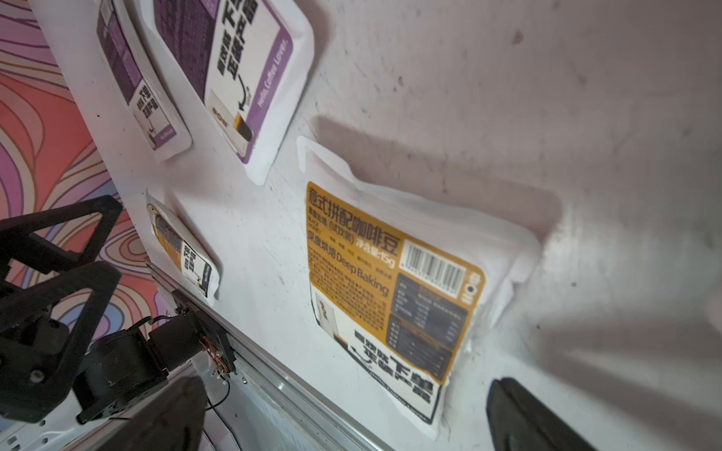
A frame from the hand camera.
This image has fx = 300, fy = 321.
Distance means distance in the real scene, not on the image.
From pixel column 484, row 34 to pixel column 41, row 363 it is 26.2 centimetres.
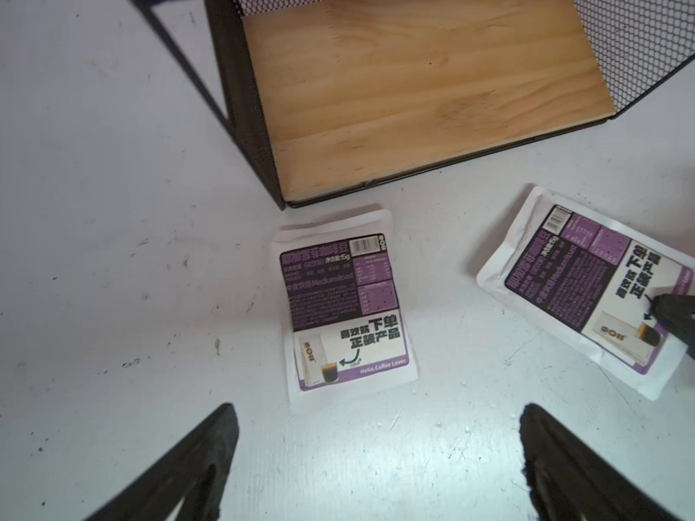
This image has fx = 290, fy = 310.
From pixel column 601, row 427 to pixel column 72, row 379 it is 38.7 centimetres.
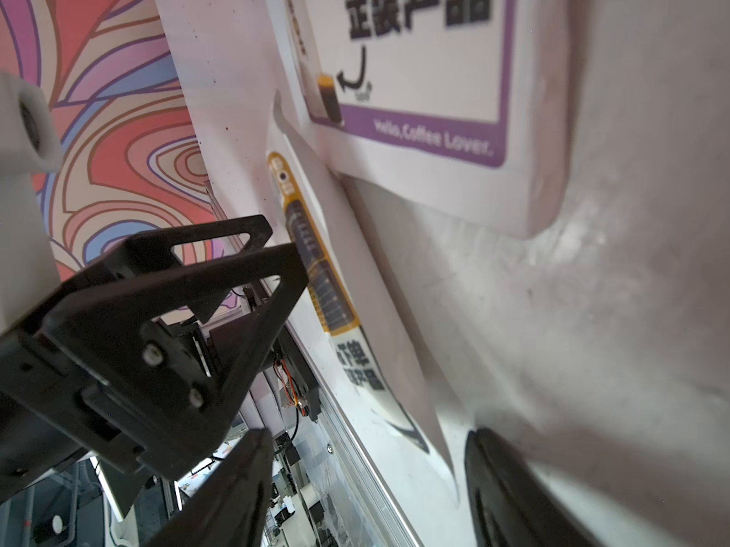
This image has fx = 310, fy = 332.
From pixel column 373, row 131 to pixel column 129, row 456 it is 14.1 centimetres.
